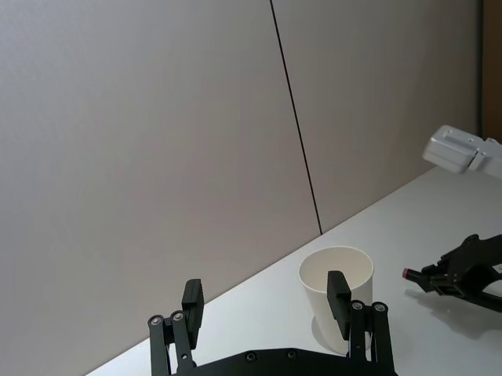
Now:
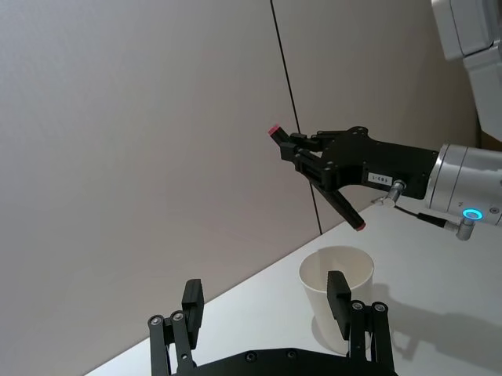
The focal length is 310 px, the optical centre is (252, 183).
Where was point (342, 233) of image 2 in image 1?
[342, 232]
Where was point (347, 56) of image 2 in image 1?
[347, 56]
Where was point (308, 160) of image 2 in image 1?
moved
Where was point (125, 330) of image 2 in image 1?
[126, 330]
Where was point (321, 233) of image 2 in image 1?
[321, 233]
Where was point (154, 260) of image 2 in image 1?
[154, 260]
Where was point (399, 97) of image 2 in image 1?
[399, 96]
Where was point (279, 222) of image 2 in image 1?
[279, 221]
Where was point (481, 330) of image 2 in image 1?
[482, 331]
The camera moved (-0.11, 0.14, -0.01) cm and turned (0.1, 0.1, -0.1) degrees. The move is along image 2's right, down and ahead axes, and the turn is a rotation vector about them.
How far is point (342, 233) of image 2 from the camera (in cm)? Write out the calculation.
Same point in image 1: (342, 232)
Lens distortion: small
Without the rotation = (342, 232) rotated by (-0.1, -0.1, 0.1) degrees = (341, 233)
Disparity in x = 341 − 342 = -1 px, too small to triangulate
Depth ≈ 62.6 cm
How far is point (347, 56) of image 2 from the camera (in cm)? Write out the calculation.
Same point in image 1: (347, 56)
Lens distortion: small
Without the rotation = (347, 56) rotated by (-0.1, -0.1, 0.1) degrees = (347, 57)
Disparity in y = 57 − 56 = 1 px, too small to triangulate
Depth ≈ 58.6 cm
